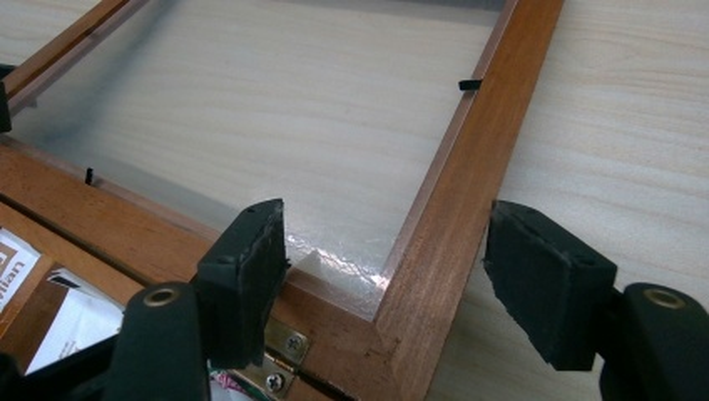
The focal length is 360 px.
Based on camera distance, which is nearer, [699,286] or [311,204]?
[699,286]

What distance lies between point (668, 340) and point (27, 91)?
0.272 meters

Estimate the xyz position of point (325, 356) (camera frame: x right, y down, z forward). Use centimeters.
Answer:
(-0.7, 3.9, 9.0)

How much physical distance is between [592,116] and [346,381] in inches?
5.53

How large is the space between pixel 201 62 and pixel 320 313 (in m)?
0.188

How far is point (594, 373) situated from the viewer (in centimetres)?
9.9

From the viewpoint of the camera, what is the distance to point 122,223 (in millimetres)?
125

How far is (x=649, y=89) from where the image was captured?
0.479ft

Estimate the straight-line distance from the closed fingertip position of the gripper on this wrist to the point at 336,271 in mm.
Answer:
47

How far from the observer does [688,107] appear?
0.458 ft

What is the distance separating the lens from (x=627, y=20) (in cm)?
16.0

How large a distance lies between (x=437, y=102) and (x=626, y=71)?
78mm

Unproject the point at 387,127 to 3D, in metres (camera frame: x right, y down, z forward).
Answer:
(0.016, -0.034, 0.170)

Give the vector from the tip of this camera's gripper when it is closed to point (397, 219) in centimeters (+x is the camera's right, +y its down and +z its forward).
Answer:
(0.9, 0.2, 4.0)

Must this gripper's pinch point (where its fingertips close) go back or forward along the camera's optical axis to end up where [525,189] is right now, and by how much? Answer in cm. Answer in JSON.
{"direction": "forward", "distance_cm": 3.1}

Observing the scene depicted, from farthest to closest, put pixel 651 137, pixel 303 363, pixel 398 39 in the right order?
1. pixel 398 39
2. pixel 651 137
3. pixel 303 363

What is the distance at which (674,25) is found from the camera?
15.3 centimetres

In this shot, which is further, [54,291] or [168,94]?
[168,94]

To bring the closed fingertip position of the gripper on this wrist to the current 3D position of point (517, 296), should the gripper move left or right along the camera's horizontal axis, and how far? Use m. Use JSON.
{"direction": "right", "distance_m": 0.029}

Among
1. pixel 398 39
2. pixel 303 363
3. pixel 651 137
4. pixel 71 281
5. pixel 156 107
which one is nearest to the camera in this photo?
pixel 303 363

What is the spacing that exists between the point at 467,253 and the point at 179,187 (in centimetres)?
15.2

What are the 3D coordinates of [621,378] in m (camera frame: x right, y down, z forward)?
(0.046, 0.031, 0.062)

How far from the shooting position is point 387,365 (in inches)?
3.42

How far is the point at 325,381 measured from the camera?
8.8 cm

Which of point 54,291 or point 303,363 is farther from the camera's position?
point 54,291

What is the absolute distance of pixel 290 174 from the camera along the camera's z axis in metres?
0.174

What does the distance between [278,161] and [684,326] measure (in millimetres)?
156
